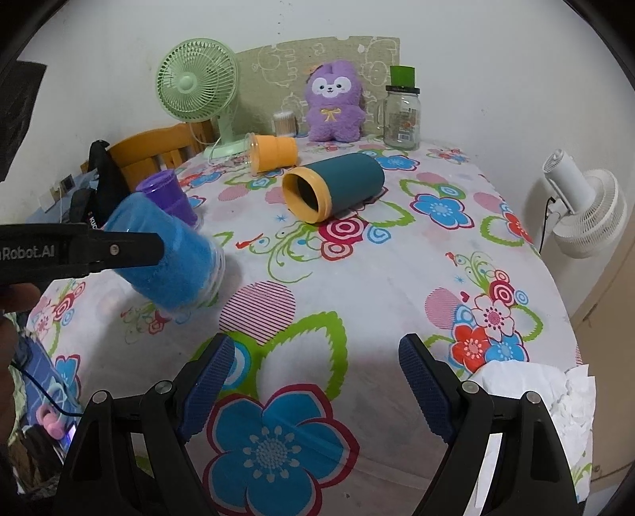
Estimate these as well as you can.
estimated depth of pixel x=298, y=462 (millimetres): 95
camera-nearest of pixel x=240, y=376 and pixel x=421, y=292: pixel x=240, y=376
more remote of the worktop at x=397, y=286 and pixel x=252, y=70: pixel x=252, y=70
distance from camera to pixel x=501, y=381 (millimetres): 106
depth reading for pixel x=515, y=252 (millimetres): 202
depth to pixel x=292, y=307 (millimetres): 178
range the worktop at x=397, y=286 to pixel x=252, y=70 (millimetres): 698
